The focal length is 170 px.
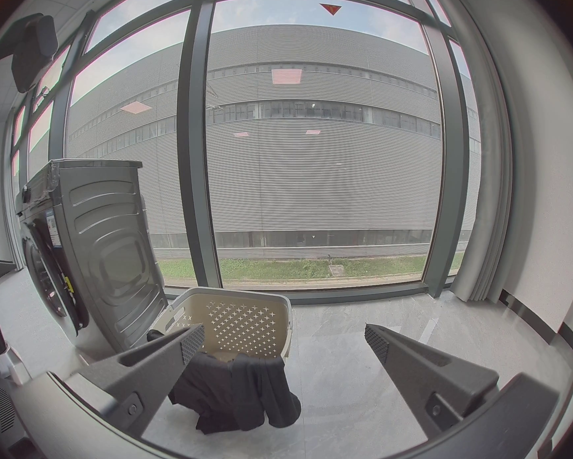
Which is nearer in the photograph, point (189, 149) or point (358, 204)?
point (189, 149)

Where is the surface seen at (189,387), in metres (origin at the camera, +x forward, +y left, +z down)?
(0.282, 0.236, 0.386)

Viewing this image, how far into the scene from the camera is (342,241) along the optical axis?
0.949 meters

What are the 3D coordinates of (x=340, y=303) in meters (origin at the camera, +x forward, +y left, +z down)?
(0.963, -0.333, 0.447)

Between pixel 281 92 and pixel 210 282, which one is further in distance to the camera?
pixel 210 282

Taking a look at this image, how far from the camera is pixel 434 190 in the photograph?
0.875 metres

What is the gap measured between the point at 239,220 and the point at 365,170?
2.362 ft

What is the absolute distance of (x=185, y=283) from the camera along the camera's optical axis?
0.996 meters

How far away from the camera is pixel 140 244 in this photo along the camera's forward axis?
56.3 cm

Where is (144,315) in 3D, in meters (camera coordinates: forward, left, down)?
(0.524, 0.588, 0.347)

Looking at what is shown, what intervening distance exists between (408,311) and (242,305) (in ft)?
3.139

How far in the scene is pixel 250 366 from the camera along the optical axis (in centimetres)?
27.5

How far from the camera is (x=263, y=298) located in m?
0.519

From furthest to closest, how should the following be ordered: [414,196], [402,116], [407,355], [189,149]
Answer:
[414,196]
[402,116]
[189,149]
[407,355]

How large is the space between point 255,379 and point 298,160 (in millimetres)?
854

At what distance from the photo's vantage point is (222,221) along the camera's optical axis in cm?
89.7

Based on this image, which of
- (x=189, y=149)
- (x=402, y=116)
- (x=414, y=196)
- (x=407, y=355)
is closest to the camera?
(x=407, y=355)

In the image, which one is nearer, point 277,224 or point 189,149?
point 189,149

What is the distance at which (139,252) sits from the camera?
1.813 feet

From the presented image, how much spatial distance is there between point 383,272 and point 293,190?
781mm

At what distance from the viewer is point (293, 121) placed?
2.512ft

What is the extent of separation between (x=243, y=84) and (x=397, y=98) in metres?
0.824

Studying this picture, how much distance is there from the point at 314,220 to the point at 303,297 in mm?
458
